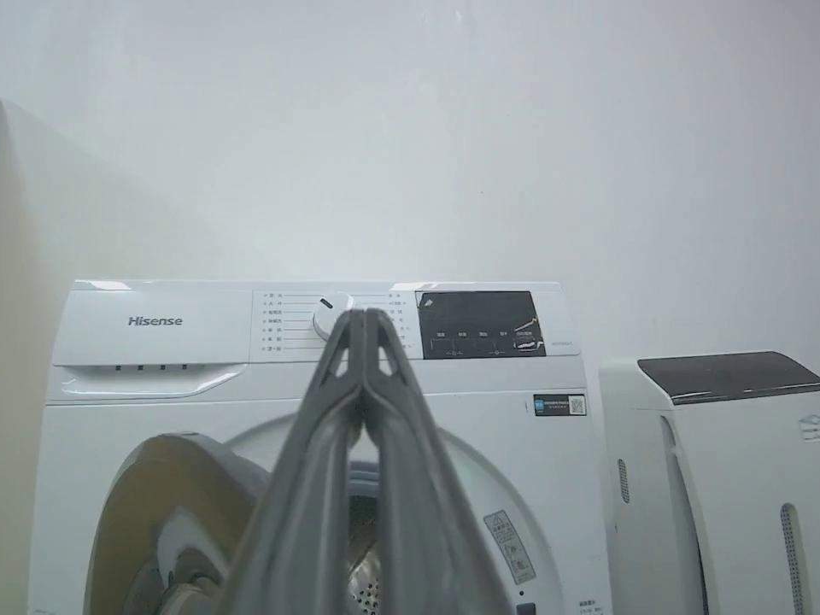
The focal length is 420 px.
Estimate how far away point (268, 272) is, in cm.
90.8
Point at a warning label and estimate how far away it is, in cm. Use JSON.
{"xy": [501, 530], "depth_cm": 45.7}
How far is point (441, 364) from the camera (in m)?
0.48
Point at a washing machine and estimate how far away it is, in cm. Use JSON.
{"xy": [187, 357], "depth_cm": 44.4}
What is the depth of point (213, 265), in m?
0.91
